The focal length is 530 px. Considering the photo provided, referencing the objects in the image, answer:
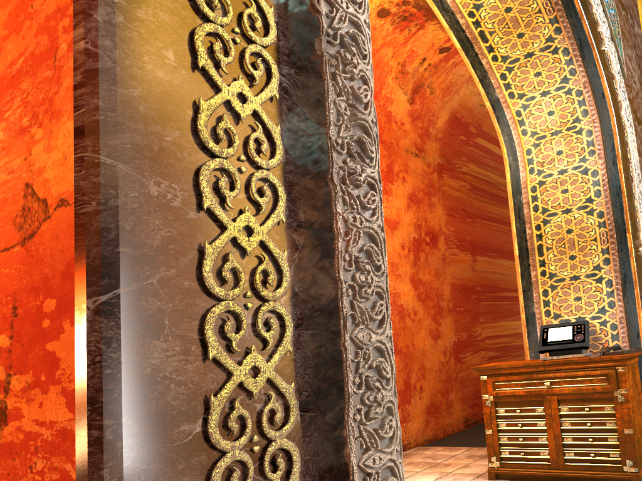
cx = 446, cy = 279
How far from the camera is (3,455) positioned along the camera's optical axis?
1176 mm

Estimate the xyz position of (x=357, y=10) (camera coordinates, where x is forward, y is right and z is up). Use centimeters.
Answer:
(164, -30, 82)

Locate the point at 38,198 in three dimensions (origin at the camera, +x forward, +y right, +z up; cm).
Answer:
(115, -89, 17)

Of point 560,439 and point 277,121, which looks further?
point 560,439

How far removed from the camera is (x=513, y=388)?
4.82 meters

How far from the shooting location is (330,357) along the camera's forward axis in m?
1.50

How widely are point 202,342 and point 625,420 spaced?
3813 millimetres

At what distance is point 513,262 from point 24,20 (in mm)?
9182

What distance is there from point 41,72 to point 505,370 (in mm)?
4164

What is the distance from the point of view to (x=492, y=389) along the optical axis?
4918mm

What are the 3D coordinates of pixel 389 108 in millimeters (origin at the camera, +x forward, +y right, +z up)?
(7286, -869, 2331)

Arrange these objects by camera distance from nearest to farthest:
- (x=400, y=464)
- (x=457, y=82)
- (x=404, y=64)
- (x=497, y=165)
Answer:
(x=400, y=464) < (x=404, y=64) < (x=457, y=82) < (x=497, y=165)

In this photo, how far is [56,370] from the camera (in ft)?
3.47

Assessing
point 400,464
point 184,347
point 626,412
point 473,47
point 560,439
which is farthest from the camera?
point 473,47

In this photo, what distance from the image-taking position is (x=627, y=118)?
4843 mm

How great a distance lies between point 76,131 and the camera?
1.07m

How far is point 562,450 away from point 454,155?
556cm

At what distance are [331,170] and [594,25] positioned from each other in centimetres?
405

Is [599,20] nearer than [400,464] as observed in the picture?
No

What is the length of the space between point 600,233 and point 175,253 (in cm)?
424

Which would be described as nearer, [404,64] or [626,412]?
[626,412]

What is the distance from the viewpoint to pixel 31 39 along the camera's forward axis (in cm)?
121

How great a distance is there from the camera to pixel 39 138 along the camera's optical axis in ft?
3.81
